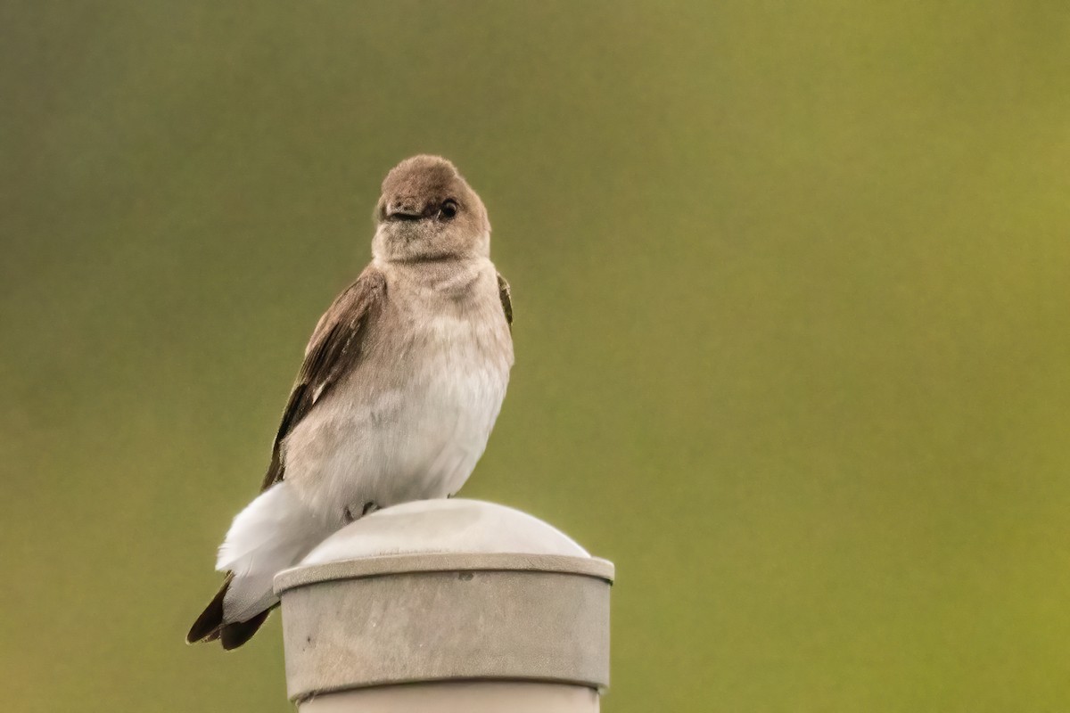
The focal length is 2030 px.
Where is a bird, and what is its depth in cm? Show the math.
Pixel: (379, 390)
Endpoints: (234, 647), (481, 202)
Size in the image = √((481 − 234)² + (647 − 202)²) = 509 px
Real size ≈ 12.3 cm
Distance = focal length × real size ÷ size in the image = 2030 × 12.3 ÷ 509 = 49.1 cm
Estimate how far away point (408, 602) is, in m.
0.367
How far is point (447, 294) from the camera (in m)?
0.494
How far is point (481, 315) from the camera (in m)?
0.495
